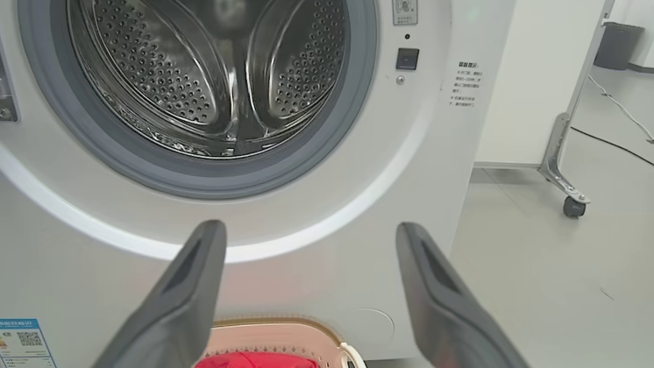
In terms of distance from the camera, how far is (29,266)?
1.588ft

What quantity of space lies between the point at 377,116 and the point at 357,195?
9.4 centimetres

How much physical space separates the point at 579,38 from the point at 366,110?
92.8cm

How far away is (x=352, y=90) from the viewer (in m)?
0.45

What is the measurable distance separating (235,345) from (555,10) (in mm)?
1066

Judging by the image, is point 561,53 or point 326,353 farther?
point 561,53

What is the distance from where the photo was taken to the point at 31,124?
16.71 inches

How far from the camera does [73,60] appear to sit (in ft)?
1.43

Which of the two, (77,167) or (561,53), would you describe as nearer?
(77,167)

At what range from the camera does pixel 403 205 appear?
514mm

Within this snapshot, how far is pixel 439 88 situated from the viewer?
1.464 ft

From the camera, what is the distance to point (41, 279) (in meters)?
0.49

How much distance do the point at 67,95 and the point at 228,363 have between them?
1.140ft

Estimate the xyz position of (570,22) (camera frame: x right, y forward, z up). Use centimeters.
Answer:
(61.2, 108.4, 40.6)

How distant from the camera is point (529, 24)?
107.5 cm

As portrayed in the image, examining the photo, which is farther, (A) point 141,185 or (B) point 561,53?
(B) point 561,53

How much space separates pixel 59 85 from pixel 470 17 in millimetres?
404

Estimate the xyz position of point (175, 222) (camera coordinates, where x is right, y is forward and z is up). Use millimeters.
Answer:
(-175, 496, -45)

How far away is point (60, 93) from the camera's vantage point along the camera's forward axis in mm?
417

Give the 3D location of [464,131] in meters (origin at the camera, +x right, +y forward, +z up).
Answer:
(0.150, 0.472, 0.056)

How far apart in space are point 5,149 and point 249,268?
0.29 m
